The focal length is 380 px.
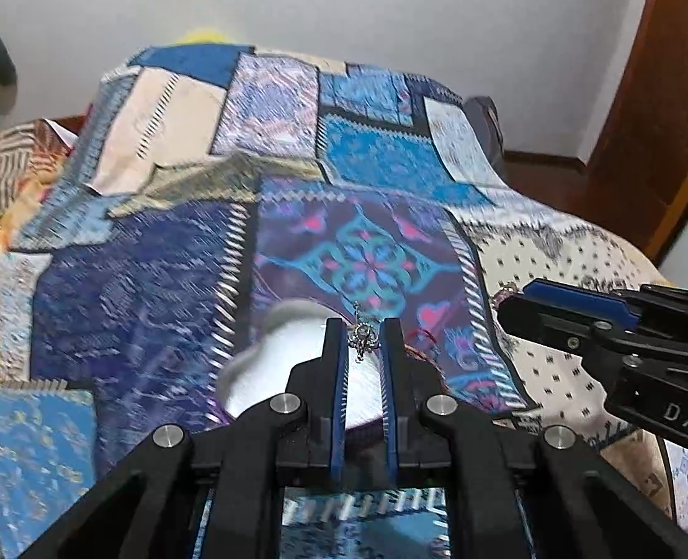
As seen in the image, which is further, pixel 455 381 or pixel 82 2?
pixel 82 2

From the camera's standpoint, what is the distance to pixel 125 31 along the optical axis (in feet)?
3.34

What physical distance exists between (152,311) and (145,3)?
4.484 ft

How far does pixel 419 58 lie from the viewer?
1368 millimetres

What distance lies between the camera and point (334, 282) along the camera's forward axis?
0.979 feet

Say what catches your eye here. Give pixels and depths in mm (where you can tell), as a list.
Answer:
- patchwork bedspread (147,282): 260 mm
- small silver earring (364,334)

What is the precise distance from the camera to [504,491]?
56 millimetres

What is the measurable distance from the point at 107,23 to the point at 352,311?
146.6 cm

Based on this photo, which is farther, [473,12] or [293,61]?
[473,12]

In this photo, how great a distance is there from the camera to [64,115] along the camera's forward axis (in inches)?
45.57

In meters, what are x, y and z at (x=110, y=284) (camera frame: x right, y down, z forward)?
(-0.183, 0.009, 0.260)

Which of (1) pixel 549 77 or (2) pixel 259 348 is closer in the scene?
(2) pixel 259 348

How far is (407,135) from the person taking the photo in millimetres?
676

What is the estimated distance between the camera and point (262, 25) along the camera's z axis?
1.16 m

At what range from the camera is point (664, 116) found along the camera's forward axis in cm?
125.4

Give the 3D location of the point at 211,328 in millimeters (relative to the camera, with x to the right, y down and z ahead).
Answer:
(-90, 35, 247)

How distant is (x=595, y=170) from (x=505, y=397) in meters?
2.17

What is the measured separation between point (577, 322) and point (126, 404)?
0.808 feet
